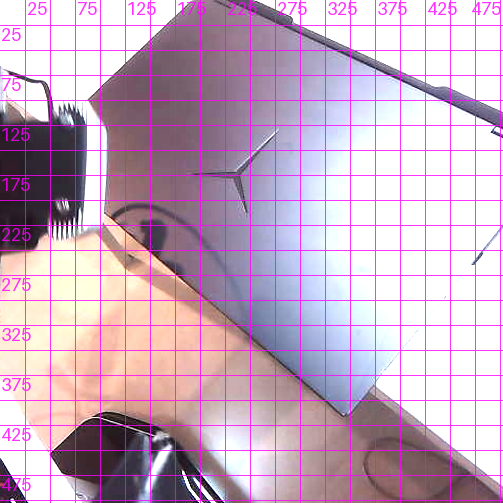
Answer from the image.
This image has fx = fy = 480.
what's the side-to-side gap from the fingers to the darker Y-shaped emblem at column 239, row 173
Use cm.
right 4.1
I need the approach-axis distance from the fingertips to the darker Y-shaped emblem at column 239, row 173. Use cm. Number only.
30.7
